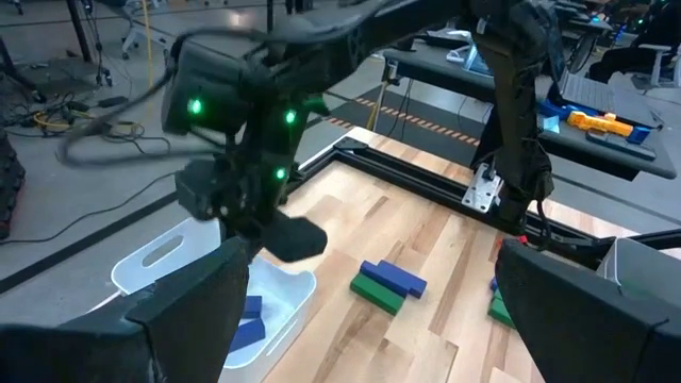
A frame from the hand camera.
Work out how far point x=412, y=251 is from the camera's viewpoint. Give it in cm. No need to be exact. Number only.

57

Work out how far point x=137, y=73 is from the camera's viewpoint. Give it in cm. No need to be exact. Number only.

307

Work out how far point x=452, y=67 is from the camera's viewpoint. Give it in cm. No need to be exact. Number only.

96

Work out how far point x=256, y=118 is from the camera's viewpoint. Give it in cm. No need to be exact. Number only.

32

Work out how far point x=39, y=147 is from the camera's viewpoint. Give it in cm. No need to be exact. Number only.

205

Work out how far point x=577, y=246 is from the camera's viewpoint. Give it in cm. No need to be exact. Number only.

59

